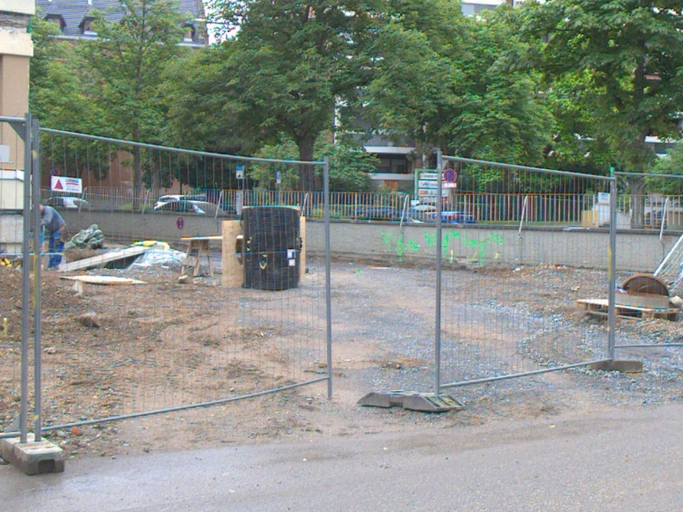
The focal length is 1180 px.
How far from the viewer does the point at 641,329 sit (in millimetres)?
15501

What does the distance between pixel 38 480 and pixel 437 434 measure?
282 cm

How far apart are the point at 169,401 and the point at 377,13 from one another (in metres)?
30.4

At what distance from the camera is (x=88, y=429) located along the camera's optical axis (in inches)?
328

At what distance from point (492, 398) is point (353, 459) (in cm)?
303

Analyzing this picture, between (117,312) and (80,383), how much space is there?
694cm

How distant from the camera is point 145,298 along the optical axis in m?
19.5

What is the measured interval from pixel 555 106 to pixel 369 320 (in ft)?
165

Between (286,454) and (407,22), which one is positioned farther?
(407,22)

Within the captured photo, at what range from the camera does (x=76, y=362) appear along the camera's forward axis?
11734 mm

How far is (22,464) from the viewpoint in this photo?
7103 mm

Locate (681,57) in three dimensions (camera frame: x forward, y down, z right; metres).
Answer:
(29.65, -4.80, 8.66)

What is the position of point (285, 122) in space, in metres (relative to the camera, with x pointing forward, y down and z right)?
(40.84, -4.41, -1.92)

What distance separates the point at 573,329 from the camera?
52.8 ft

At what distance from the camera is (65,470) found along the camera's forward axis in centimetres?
700

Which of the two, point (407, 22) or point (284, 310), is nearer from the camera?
point (284, 310)

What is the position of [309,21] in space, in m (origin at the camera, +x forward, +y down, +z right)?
(40.05, -7.63, -1.09)

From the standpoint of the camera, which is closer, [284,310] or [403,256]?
[284,310]

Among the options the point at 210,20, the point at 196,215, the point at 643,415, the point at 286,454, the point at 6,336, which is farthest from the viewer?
the point at 210,20

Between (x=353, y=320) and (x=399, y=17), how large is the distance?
25.8 m

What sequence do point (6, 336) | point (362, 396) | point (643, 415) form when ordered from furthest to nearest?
1. point (6, 336)
2. point (362, 396)
3. point (643, 415)

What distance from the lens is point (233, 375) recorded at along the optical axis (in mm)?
11053

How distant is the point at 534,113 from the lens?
55978 mm
